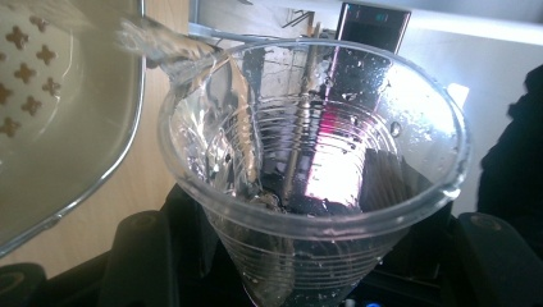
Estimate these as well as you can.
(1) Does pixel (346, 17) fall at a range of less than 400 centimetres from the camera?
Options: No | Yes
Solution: Yes
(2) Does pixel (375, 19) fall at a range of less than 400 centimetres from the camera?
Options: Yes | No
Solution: Yes
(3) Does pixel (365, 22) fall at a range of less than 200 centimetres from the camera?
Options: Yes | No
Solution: Yes
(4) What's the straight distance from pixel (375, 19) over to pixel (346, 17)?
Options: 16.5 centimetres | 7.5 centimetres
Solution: 16.5 centimetres
